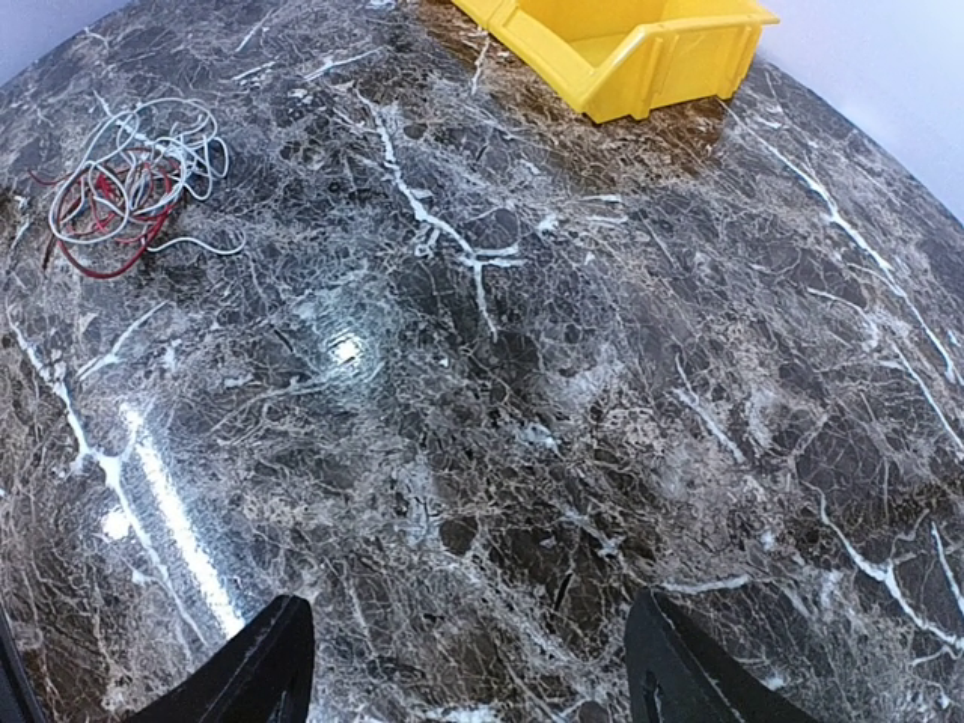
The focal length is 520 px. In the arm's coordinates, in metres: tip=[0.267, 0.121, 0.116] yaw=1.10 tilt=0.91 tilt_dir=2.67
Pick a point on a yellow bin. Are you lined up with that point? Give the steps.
Yellow bin: at (618, 59)
Where the gripper would land if lowered straight down: (469, 613)
Offset right in the image ≈ 0.086 m
Offset up in the image ≈ 0.276 m
Image right, in the arm's axes = (cos(yaw), sin(yaw)) = (cos(1.10), sin(1.10)) = (0.454, 0.891)
Image up, in the arm's axes = (-sin(yaw), cos(yaw)) = (-0.891, 0.454)
Move = offset right · image right + offset up · image up = 0.086 · (0.454, 0.891) + 0.276 · (-0.891, 0.454) = (-0.207, 0.202) m
Goal = tip + move = (0.267, 0.121) + (-0.207, 0.202) = (0.060, 0.323) m
Distance to move = √((-0.207)² + 0.202²) = 0.289 m
Lined up (within 0.02 m)? 0.289 ≥ 0.02, so no
